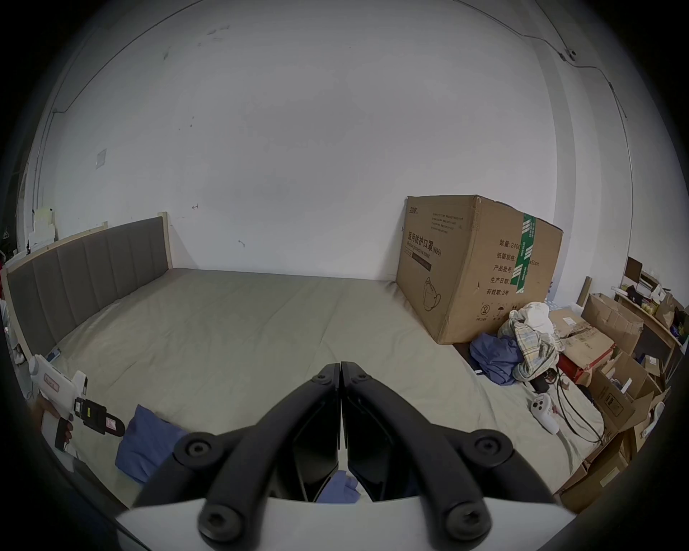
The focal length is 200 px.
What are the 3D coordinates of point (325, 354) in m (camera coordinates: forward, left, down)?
(0.556, 0.055, 0.223)

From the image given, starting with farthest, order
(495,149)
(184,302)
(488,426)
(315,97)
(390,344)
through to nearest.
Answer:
1. (495,149)
2. (315,97)
3. (184,302)
4. (390,344)
5. (488,426)

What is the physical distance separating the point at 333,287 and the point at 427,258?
0.48 metres

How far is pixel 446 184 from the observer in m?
1.03

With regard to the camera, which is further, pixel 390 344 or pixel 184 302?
pixel 184 302

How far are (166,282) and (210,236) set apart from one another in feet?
1.28

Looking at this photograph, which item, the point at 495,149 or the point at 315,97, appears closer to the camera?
the point at 315,97

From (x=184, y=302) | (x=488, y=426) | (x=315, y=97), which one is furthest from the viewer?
(x=315, y=97)

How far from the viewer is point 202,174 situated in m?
0.93

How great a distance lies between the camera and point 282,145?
3.029 feet

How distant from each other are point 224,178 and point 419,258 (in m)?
1.14

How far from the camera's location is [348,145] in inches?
37.18

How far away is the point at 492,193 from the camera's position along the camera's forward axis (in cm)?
104.0

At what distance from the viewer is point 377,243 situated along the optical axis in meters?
1.14

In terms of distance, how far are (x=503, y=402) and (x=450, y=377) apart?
0.585ft

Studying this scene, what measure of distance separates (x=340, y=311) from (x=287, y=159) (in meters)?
0.83

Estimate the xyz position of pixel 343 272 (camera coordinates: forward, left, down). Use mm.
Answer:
(1188, 4, -22)

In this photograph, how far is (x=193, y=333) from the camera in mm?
539

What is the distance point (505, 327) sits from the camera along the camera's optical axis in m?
0.55

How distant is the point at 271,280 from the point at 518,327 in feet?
3.62

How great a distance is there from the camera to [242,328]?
24.32 inches

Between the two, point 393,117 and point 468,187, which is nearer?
point 393,117

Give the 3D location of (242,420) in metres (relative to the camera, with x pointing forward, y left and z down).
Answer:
(0.318, 0.210, 0.297)
